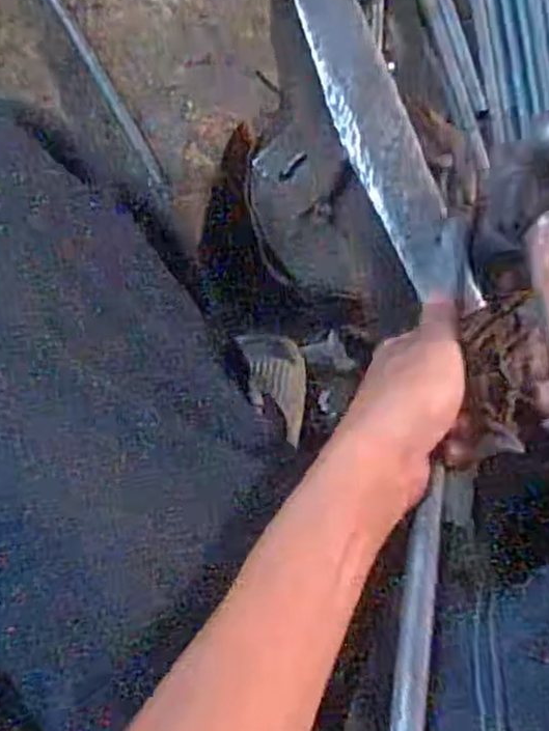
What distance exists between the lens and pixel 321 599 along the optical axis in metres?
0.34

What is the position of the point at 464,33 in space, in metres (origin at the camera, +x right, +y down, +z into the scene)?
(0.204, -0.355, 0.818)

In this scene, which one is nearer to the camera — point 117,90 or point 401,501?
point 401,501

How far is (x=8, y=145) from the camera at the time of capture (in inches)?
32.16

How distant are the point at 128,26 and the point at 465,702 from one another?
2.529ft

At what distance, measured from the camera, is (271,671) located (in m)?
0.33

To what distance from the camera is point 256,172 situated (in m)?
0.66

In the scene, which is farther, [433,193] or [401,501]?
[433,193]

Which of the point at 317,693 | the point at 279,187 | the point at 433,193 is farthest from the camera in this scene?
the point at 279,187

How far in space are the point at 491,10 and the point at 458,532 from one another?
0.65 m

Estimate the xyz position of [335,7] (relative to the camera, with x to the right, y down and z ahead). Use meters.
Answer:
(0.039, -0.230, 0.489)

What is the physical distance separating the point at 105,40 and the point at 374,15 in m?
0.30

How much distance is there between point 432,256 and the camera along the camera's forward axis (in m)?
0.48

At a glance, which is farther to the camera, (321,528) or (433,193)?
(433,193)

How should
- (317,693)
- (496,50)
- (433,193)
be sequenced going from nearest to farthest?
(317,693) → (433,193) → (496,50)

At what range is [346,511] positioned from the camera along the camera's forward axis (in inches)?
13.75

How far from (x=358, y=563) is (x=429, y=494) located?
5.6 centimetres

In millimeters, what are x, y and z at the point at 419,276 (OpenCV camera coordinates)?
(92, -56, 476)

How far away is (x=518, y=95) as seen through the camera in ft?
2.67

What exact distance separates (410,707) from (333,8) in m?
0.42

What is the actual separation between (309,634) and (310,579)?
24 mm

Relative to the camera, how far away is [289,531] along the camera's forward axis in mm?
343

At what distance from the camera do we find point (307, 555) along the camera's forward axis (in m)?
0.34
